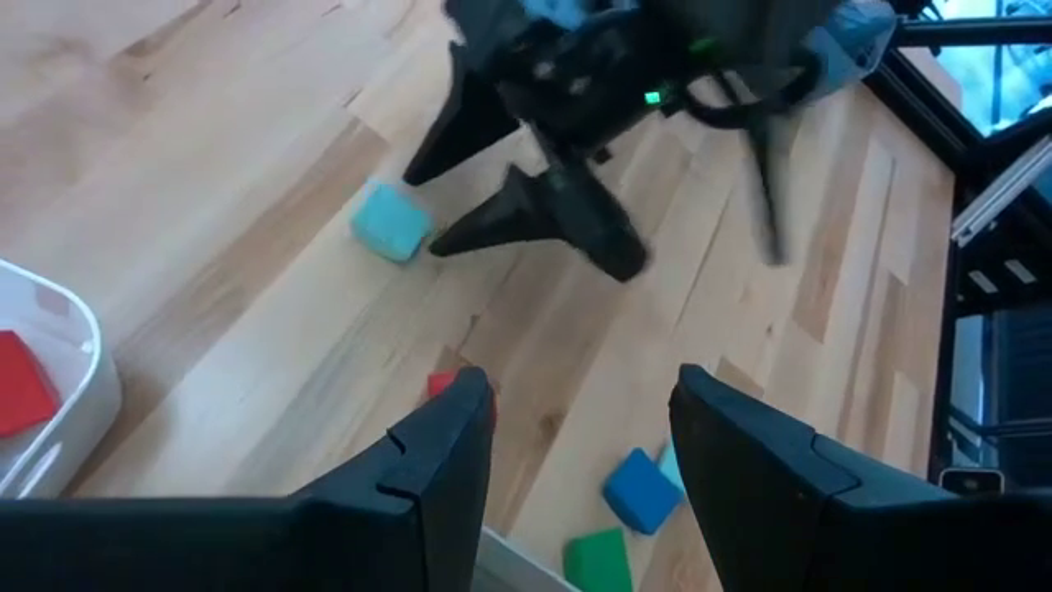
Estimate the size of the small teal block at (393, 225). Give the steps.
Actual size: about 3.6 cm
Opposite edges: (364, 205), (419, 244)
Apparent size = sqrt((419 - 364)^2 + (244 - 205)^2) = 67 px
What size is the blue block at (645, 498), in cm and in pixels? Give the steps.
Actual size: about 3.9 cm
Opposite edges: (617, 470), (665, 518)
Apparent size = sqrt((665 - 617)^2 + (518 - 470)^2) = 68 px
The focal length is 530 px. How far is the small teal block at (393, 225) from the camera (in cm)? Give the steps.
Depth = focal length * actual size / apparent size = 530 * 3.6 / 67 = 28.5 cm
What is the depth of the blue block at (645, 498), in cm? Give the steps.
Depth = focal length * actual size / apparent size = 530 * 3.9 / 68 = 30.4 cm
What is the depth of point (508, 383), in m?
0.309
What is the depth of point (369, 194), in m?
0.308
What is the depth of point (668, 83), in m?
0.236
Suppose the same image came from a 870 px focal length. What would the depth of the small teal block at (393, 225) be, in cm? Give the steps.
Depth = focal length * actual size / apparent size = 870 * 3.6 / 67 = 46.7 cm
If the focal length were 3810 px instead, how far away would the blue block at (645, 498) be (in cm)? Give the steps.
Depth = focal length * actual size / apparent size = 3810 * 3.9 / 68 = 218.5 cm
